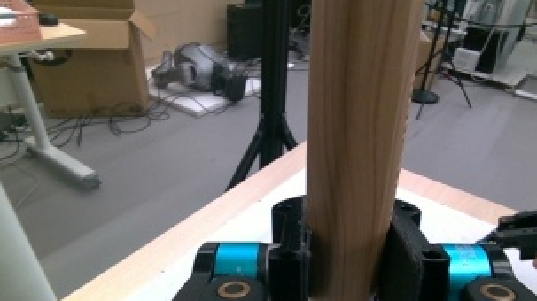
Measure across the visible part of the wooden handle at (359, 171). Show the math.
Actual span ≈ 1.9 cm
Edges: (307, 169), (398, 174)
Apparent span = sqrt((398 - 307)^2 + (174 - 169)^2) = 91 px
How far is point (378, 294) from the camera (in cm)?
9.8
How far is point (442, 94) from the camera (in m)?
2.936
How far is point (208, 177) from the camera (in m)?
1.770
